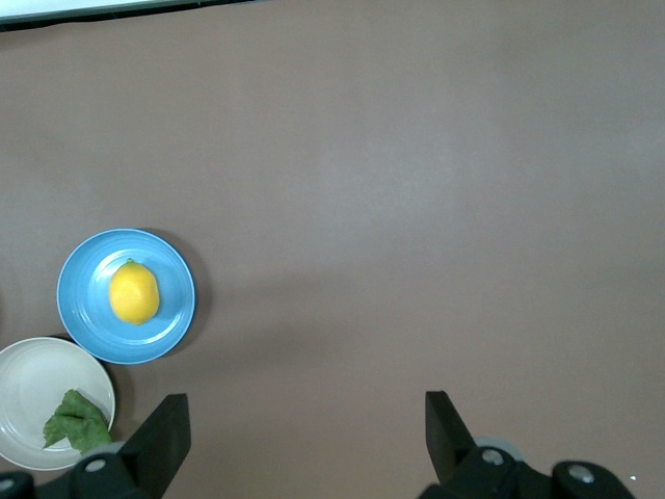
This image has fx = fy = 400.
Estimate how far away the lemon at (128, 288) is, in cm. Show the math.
Real span ~ 7.5 cm
Edges: (114, 274), (153, 314)
Span in pixels = sqrt((153 - 114)**2 + (314 - 274)**2) = 56 px
Distance from the camera = focal length * real span / span in pixels = 400 * 7.5 / 56 = 53.6 cm
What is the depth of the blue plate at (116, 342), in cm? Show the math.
Real span ~ 19.8 cm
Edges: (57, 296), (194, 296)
Span in pixels = 194 - 57 = 137 px
Distance from the camera = focal length * real span / span in pixels = 400 * 19.8 / 137 = 57.8 cm
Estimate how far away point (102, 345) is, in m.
0.591
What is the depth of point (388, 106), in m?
0.594
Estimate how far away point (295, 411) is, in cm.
61.6
